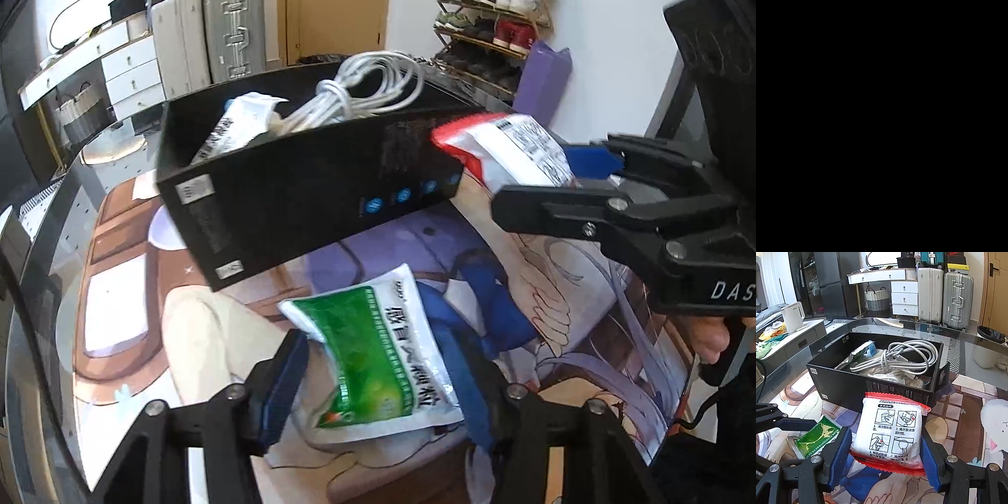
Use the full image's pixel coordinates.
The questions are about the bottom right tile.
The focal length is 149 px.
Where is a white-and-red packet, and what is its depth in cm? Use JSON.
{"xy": [890, 436], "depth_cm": 10.6}
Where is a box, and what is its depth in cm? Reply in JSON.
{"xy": [874, 381], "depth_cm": 16.4}
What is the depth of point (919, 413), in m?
0.11
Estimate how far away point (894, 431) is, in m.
0.11
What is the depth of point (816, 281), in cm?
180.3
